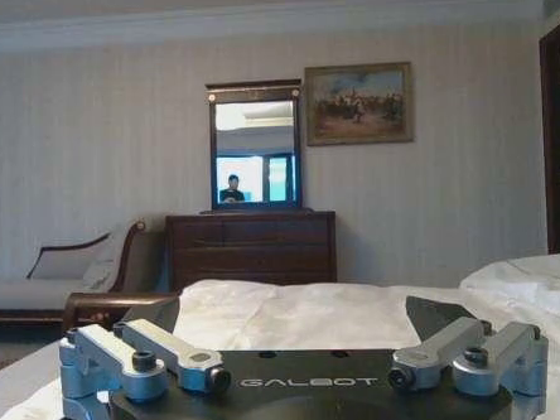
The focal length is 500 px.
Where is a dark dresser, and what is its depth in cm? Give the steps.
Pixel: (285, 249)
Endpoints: (170, 252), (335, 244)
Apparent span = √((335 − 170)² + (252 − 244)²) = 165 px
Actual span ≈ 111.2 cm
Depth = focal length × actual span ÷ apparent span = 500 × 111.2 ÷ 165 = 337.0 cm
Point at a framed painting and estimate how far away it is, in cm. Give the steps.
Pixel: (358, 104)
Endpoints: (305, 106), (411, 101)
Apparent span = √((411 − 305)² + (106 − 101)²) = 106 px
Actual span ≈ 79.0 cm
Depth = focal length × actual span ÷ apparent span = 500 × 79.0 ÷ 106 = 372.6 cm
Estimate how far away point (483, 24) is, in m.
3.674
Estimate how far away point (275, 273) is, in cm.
329.0
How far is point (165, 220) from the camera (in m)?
3.394
